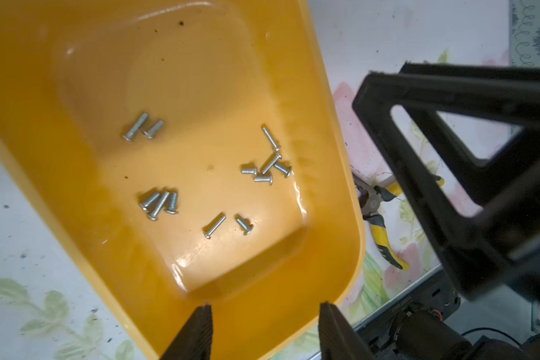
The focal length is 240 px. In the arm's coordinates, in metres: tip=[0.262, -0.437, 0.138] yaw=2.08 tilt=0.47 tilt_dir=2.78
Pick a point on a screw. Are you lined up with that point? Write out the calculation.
Screw: at (132, 131)
Spot straight below the gripper: (214, 222)
Error right in the picture ≈ -0.056 m
Error up in the picture ≈ 0.070 m
Picture right, in the arm's axes = (cos(yaw), sin(yaw)) = (cos(2.08), sin(2.08)) = (-0.487, 0.873)
Picture up, in the arm's axes = (-sin(yaw), cos(yaw)) = (-0.873, -0.487)
Move = error right * picture right + error up * picture up = -0.056 * (-0.487, 0.873) + 0.070 * (-0.873, -0.487) = (-0.034, -0.083) m
Goal = tip + move = (0.262, -0.437) + (-0.034, -0.083) = (0.228, -0.520) m
Distance to move = sqrt((-0.034)^2 + (-0.083)^2) = 0.090 m
Lined up (within 0.02 m)? 0.090 >= 0.02, so no
